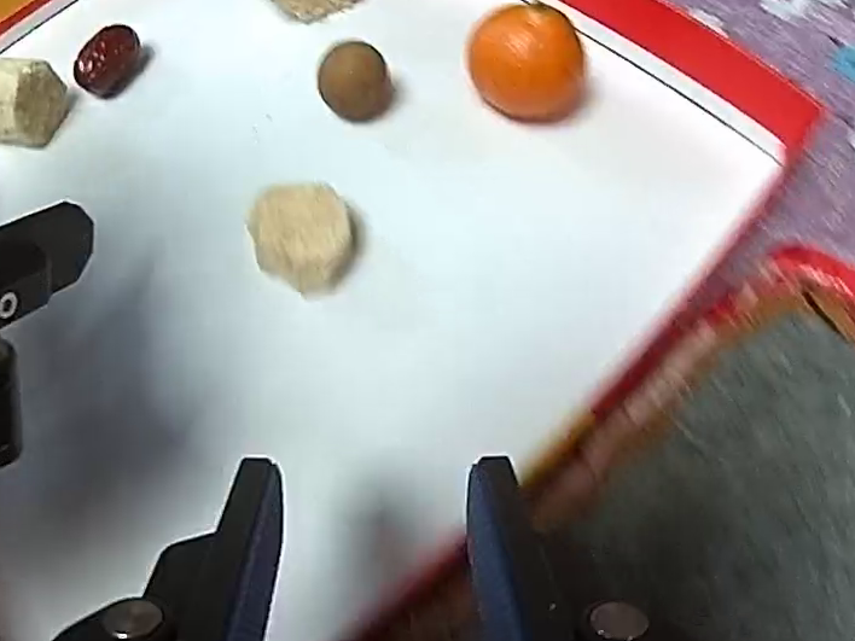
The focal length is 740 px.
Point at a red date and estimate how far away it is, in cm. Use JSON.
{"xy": [106, 64], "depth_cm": 22.6}
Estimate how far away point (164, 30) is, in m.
0.25
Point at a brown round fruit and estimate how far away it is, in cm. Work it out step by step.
Location: (354, 80)
Endpoints: (341, 44), (366, 120)
Size in the image = sqrt((366 - 341)^2 + (120 - 44)^2) = 80 px
Actual size ≈ 2.3 cm
Depth = focal length * actual size / size in the image = 740 * 2.3 / 80 = 21.3 cm
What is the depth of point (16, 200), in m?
0.22
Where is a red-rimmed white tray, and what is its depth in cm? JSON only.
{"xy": [522, 271], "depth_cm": 18.9}
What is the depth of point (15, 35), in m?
0.26
